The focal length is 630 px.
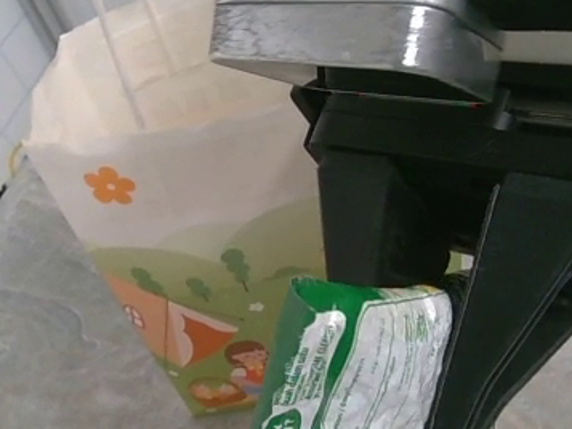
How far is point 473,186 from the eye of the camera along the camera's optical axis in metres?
0.154

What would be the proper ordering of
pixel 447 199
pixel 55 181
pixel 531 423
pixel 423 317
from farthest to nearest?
1. pixel 531 423
2. pixel 55 181
3. pixel 447 199
4. pixel 423 317

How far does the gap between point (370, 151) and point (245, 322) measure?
9.16 inches

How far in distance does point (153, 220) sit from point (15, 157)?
0.580 meters

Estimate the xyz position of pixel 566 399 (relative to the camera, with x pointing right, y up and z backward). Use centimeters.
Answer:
(18.7, -12.4, -42.4)

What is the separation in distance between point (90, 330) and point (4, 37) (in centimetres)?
44.8

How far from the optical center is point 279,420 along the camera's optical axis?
0.102 metres

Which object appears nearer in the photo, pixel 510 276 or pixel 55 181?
pixel 510 276

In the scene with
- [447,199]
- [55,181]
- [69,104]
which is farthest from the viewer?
[69,104]

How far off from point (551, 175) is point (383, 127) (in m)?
0.040

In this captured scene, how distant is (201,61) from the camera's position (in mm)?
435

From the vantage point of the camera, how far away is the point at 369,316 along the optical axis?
11.4 centimetres

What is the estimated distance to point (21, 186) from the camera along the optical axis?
75.0 centimetres

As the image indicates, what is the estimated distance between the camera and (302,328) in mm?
106

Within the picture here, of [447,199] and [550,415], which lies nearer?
[447,199]

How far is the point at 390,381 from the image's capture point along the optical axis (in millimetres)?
123

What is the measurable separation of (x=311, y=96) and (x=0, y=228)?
0.629 metres

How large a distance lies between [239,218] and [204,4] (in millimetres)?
177

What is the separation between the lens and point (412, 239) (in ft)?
0.566

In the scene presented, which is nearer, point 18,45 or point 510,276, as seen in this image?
point 510,276

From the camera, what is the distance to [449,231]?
19.2 cm

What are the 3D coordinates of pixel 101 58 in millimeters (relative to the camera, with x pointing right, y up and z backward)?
(-116, 98, -395)

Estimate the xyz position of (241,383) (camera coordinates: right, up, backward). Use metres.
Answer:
(-0.031, -0.117, -0.428)
